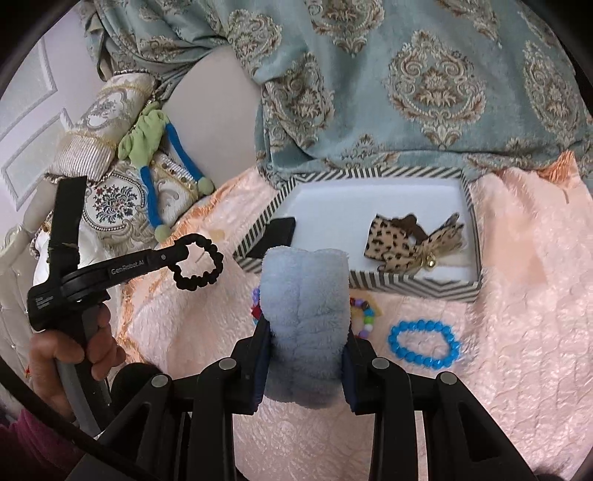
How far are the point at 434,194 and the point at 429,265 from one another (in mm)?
157

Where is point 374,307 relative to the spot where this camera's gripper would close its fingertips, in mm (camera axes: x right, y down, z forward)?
(80, 12, 105)

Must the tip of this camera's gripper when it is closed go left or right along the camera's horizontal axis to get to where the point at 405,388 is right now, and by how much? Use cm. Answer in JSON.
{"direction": "right", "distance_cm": 3.3}

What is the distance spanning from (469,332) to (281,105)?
54.3 centimetres

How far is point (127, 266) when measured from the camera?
5.21 inches

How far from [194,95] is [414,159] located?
0.75 meters

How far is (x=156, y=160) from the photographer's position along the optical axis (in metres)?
0.73

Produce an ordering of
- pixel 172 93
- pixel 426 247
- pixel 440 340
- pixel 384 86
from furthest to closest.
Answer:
pixel 172 93
pixel 384 86
pixel 426 247
pixel 440 340

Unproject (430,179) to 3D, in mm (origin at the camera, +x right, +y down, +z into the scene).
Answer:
(219, -139, 319)

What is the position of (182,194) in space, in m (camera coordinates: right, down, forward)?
(-0.445, -0.263, 0.766)

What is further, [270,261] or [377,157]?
[377,157]

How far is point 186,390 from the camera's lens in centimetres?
6.3

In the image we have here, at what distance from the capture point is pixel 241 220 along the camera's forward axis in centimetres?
50.5

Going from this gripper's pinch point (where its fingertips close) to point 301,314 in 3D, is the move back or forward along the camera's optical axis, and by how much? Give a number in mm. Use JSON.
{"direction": "back", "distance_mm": 33}

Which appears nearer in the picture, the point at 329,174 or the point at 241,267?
the point at 241,267

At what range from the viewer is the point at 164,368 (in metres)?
0.29

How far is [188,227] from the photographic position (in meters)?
0.58

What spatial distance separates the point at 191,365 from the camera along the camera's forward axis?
0.27 meters

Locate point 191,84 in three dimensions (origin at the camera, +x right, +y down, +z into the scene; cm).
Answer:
(-38.2, -63.7, 56.2)

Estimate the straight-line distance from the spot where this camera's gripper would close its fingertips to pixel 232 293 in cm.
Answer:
22.9

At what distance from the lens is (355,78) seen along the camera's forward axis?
35.5 cm

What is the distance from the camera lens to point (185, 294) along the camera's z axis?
34.4cm

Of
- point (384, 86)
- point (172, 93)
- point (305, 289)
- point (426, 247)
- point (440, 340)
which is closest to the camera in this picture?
point (305, 289)

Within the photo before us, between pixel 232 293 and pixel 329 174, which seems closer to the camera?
pixel 232 293

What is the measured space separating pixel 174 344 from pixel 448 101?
0.65 metres

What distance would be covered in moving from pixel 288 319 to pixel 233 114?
0.72 metres

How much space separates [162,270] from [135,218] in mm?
305
